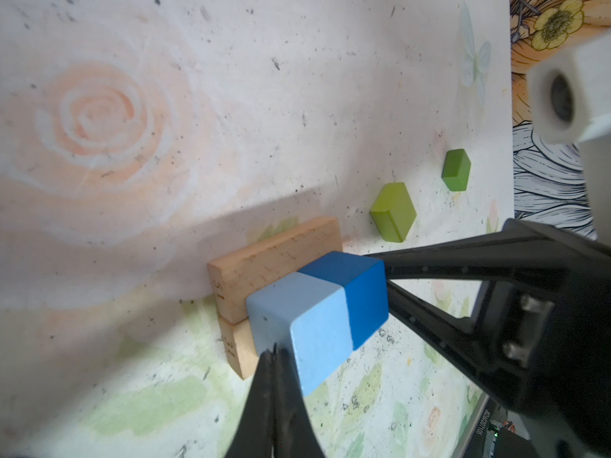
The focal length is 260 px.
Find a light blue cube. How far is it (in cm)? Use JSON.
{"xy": [298, 309], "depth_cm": 9.4}
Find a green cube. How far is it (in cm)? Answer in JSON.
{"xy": [392, 208], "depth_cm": 17.9}
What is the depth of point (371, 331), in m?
0.12
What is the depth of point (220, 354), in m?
0.12
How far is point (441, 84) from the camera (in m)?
0.26
